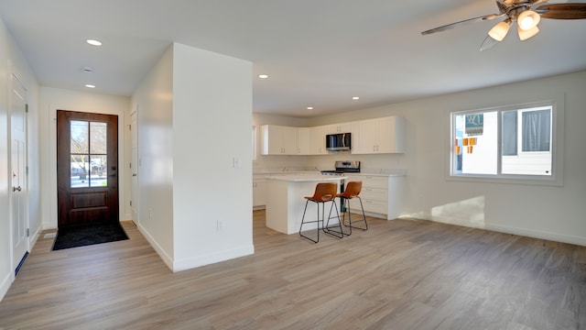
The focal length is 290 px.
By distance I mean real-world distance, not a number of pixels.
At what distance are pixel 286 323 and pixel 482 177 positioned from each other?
14.6ft

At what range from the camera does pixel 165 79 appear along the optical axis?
130 inches

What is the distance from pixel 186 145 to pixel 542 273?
4.01m

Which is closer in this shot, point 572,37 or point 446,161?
point 572,37

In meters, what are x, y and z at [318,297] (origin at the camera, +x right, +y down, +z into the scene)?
(0.22, 1.16, 2.53)

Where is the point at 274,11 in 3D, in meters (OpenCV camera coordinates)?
(-0.15, -1.26, 2.38)

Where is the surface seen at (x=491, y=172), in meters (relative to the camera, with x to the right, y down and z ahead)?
(3.41, 0.13, 4.97)

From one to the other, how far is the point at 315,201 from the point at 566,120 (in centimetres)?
378

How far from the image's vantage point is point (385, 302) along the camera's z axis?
2441 millimetres

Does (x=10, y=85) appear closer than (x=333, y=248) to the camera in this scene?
Yes

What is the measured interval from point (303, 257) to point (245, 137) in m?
1.63

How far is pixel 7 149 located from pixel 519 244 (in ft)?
20.1

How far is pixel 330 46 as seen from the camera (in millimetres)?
3123

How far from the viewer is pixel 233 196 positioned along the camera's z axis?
350 cm

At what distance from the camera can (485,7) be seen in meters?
2.32

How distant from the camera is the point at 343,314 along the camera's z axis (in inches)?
88.9

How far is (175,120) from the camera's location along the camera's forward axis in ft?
10.1

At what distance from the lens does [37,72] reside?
4.06 metres

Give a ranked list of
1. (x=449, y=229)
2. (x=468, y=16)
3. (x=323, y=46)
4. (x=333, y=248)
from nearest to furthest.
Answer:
1. (x=468, y=16)
2. (x=323, y=46)
3. (x=333, y=248)
4. (x=449, y=229)

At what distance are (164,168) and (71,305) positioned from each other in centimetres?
154

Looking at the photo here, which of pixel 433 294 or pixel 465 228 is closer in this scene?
pixel 433 294

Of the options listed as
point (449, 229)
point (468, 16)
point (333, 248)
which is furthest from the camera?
point (449, 229)

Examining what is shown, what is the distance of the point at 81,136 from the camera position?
17.1 feet
